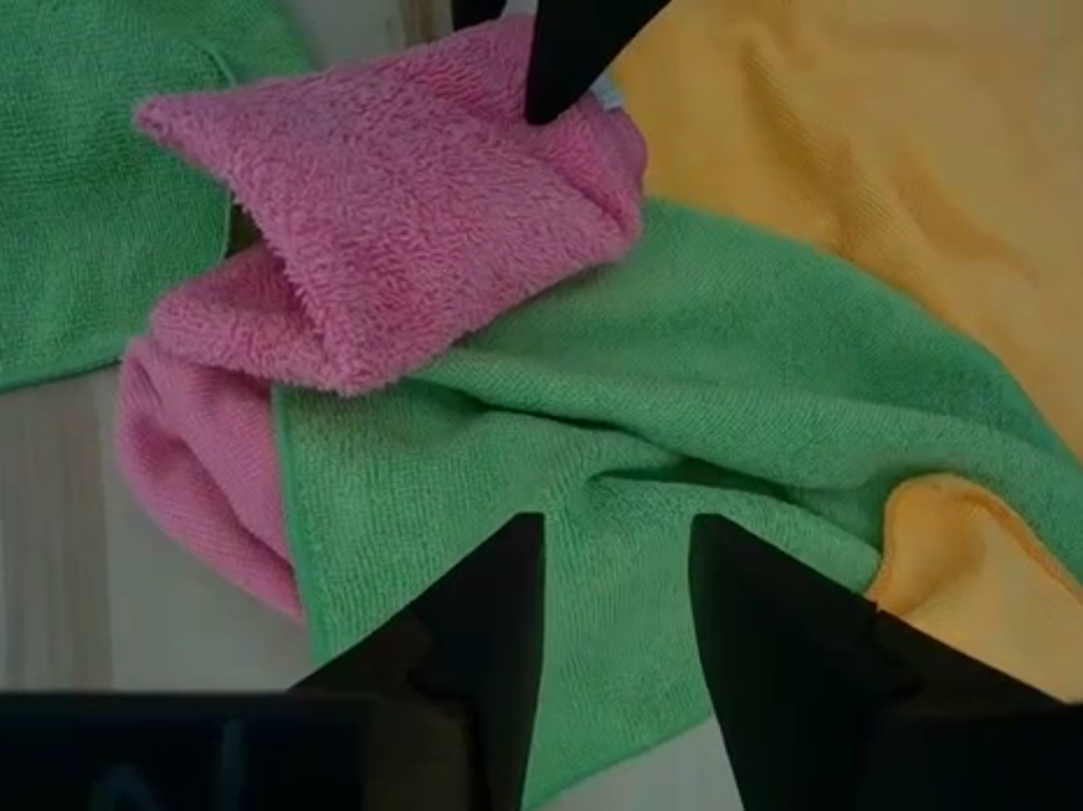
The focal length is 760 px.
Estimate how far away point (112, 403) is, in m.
0.232
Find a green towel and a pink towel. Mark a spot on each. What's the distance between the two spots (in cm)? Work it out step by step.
Green towel: at (689, 410), depth ≈ 24.9 cm
Pink towel: at (431, 207), depth ≈ 21.8 cm
Difference across the image ≈ 9.9 cm
Depth difference = 24.9 - 21.8 = 3.1 cm
Straight-line distance = sqrt(difference across the image^2 + depth difference^2) = sqrt(9.9^2 + 3.1^2) = 10.4 cm
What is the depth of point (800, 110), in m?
0.305
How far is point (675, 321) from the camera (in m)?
0.281
